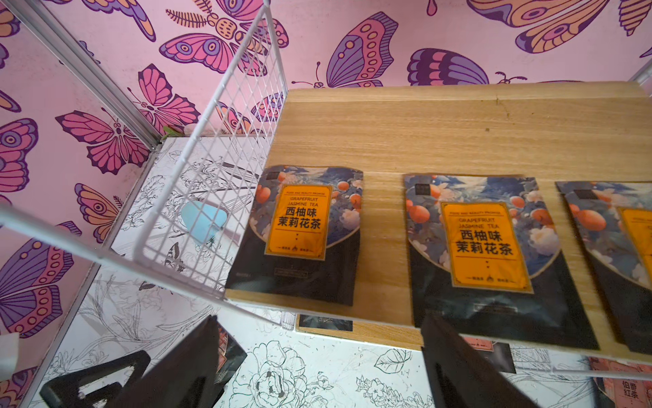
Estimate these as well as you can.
closer one (the surface at x=229, y=346, the surface at x=304, y=276): The surface at x=304, y=276
the surface at x=582, y=286 distance to camera: 120 millimetres
the surface at x=104, y=203 vs the surface at x=271, y=232 farther: The surface at x=104, y=203
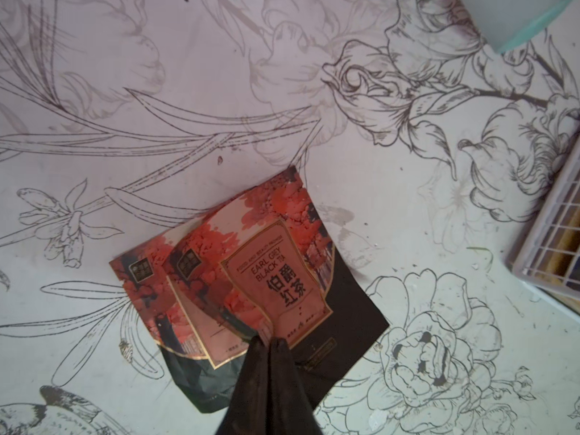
closer one (the surface at x=271, y=108, the surface at x=476, y=136): The surface at x=271, y=108
the surface at x=554, y=189 distance to camera: 151 millimetres
the surface at x=398, y=326 vs the surface at x=240, y=214 farther: The surface at x=398, y=326
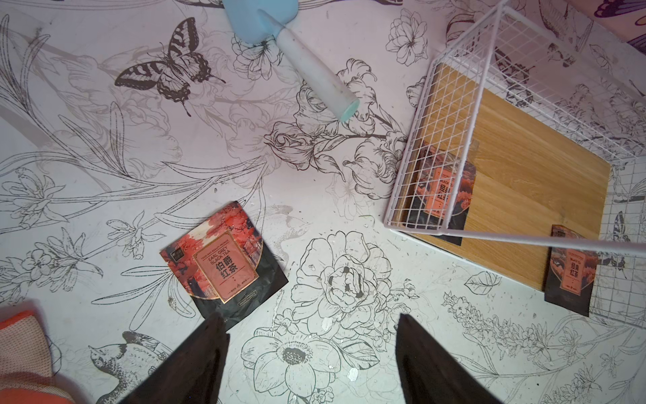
closer one (the surface at x=410, y=343, the surface at x=136, y=176): The surface at x=410, y=343
the surface at x=294, y=237 distance to camera: 224 millimetres
